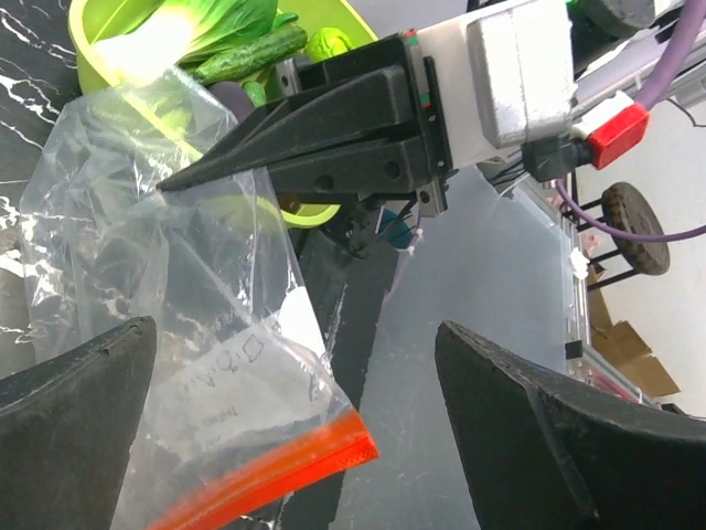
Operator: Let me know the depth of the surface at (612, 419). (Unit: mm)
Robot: 75 mm
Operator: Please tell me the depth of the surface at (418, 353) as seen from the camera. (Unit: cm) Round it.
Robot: 58 cm
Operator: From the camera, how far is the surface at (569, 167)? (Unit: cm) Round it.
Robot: 17 cm
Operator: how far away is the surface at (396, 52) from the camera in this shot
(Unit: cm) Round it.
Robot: 19 cm
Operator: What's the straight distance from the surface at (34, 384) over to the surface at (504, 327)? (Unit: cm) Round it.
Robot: 71 cm
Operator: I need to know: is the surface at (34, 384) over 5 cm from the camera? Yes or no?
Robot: yes
